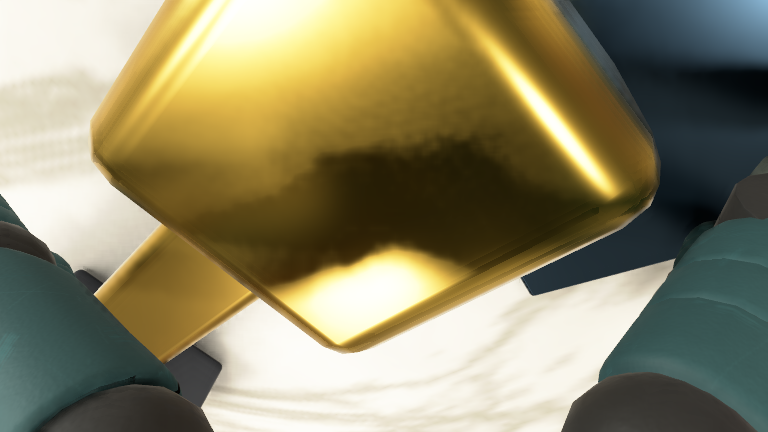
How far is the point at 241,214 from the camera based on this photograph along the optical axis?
8.2 cm

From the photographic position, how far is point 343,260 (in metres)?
0.084

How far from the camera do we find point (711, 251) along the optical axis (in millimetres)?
62

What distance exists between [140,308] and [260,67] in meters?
0.100

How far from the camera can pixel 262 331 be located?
21.1 cm

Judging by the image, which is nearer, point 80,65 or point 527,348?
point 80,65

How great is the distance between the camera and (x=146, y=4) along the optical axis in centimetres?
13.0

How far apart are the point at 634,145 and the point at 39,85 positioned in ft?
0.573

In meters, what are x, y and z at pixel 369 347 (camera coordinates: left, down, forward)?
(0.003, 0.028, 0.102)

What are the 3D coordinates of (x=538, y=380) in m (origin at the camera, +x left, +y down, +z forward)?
(-0.064, 0.068, 0.194)

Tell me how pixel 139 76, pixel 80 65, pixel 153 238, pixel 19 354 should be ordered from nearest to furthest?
pixel 19 354, pixel 139 76, pixel 153 238, pixel 80 65

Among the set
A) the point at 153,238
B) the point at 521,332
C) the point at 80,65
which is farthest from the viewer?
the point at 521,332

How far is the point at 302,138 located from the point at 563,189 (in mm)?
39

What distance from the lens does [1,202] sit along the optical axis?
0.264ft

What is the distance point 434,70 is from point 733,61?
0.088 meters

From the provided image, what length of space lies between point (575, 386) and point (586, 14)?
5.75 inches

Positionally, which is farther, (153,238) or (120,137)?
(153,238)

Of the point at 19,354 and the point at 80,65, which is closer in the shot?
the point at 19,354

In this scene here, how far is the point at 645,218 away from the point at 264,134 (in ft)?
0.374

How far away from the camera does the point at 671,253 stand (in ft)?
0.463

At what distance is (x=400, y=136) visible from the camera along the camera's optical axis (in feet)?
0.221

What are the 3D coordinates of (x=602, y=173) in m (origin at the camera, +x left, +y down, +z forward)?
(-0.030, -0.006, 0.066)

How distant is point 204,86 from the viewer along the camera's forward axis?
6.9 centimetres
